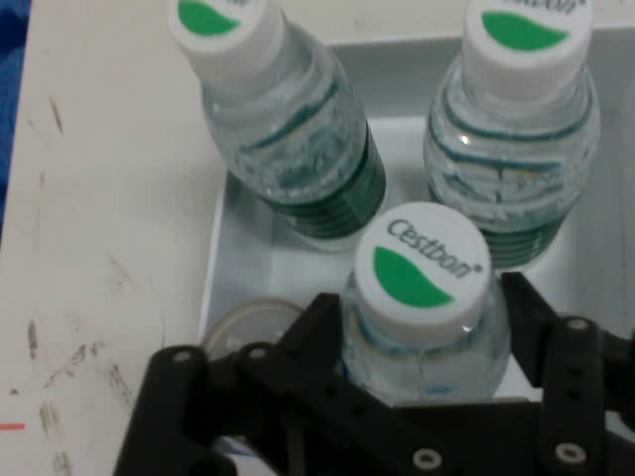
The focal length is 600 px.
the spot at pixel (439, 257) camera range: 16 cm
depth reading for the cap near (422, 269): 15 cm
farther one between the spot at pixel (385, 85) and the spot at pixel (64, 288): the spot at pixel (64, 288)
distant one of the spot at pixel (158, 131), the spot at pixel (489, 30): the spot at pixel (158, 131)
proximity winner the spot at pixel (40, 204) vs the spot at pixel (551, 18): the spot at pixel (551, 18)
